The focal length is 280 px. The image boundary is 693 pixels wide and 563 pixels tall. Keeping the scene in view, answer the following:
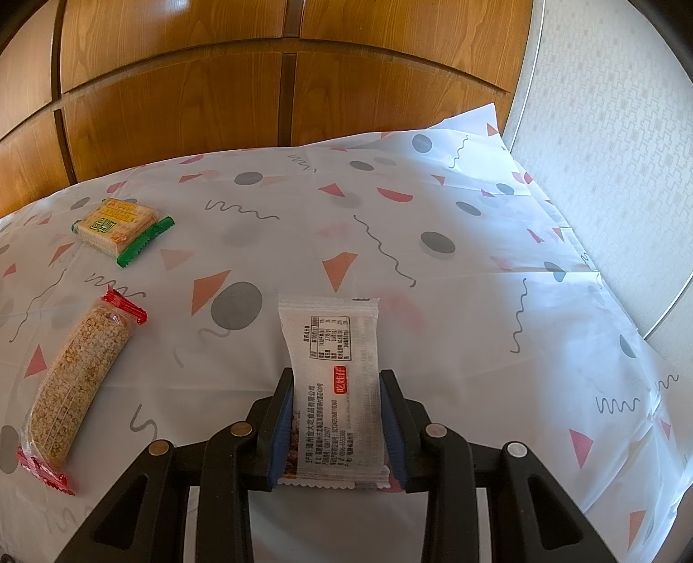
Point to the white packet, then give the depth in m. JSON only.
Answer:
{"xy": [332, 363], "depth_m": 0.121}

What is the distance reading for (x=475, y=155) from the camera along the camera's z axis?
377 millimetres

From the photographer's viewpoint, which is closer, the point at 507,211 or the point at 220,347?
the point at 220,347

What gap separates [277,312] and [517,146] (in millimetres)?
503

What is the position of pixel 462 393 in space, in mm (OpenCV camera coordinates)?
(57, 54, 120)

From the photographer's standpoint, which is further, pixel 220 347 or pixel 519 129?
pixel 519 129

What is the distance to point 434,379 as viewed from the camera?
12.4 cm

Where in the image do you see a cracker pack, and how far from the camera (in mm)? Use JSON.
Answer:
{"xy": [117, 225], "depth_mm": 161}

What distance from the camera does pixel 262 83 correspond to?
0.966ft

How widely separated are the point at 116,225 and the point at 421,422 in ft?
0.791

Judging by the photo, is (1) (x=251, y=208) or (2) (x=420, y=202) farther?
(2) (x=420, y=202)

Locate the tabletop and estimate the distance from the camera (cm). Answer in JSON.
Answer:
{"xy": [479, 304], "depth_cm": 16.9}

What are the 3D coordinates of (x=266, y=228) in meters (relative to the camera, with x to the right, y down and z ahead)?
(-0.059, -0.040, 0.198)

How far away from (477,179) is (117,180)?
0.508 metres

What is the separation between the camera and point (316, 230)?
203mm

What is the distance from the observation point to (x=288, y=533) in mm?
66

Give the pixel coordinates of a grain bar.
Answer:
(78, 381)

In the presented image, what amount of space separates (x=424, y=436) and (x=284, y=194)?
0.225m

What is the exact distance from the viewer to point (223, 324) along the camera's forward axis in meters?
0.132

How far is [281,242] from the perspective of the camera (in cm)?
18.7

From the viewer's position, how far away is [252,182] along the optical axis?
0.256 meters
